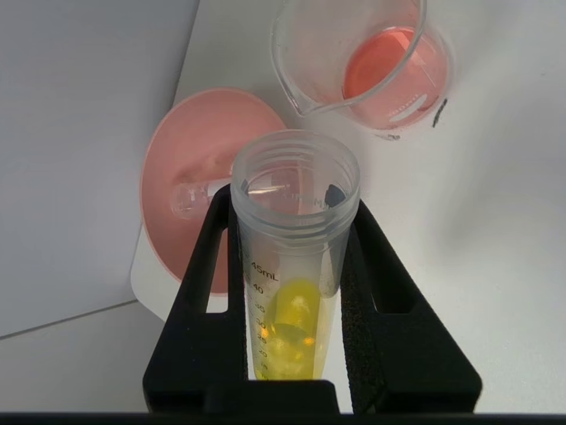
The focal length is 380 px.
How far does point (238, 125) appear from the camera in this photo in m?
0.308

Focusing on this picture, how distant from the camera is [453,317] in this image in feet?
0.895

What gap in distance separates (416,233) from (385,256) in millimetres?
202

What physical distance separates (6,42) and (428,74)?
0.290 meters

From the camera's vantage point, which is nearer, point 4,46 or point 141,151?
point 4,46

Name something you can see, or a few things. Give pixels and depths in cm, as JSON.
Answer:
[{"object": "bowl", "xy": [183, 146], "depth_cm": 31.4}]

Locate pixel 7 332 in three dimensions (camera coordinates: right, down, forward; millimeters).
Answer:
(-245, 107, 319)

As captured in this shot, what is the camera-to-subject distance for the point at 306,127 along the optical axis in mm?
317

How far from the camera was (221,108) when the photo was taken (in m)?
0.286

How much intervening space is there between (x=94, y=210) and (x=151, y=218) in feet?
0.279

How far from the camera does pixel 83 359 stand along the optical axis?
40.9 cm

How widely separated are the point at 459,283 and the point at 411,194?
2.69 inches

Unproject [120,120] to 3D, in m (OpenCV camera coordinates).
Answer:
(-0.151, -0.085, 0.341)

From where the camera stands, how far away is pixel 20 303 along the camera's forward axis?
1.047 ft

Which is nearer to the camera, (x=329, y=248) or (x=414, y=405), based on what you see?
(x=414, y=405)

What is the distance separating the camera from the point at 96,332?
1.349ft

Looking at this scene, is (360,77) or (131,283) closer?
(360,77)

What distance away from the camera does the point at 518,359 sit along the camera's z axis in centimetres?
25.6
